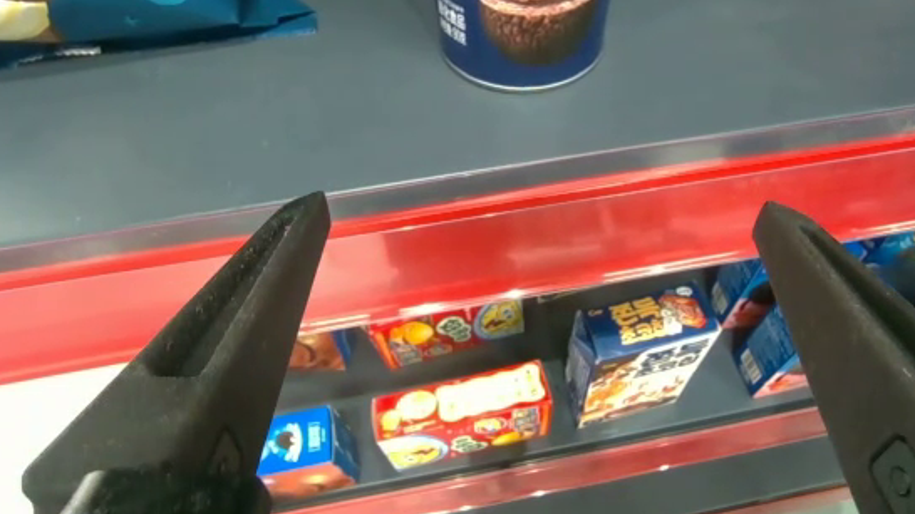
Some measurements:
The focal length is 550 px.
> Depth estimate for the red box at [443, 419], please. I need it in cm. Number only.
45.5
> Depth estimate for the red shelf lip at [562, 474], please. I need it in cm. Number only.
51.8
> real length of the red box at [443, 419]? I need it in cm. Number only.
14.8
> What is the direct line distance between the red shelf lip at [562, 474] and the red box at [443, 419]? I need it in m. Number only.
0.144
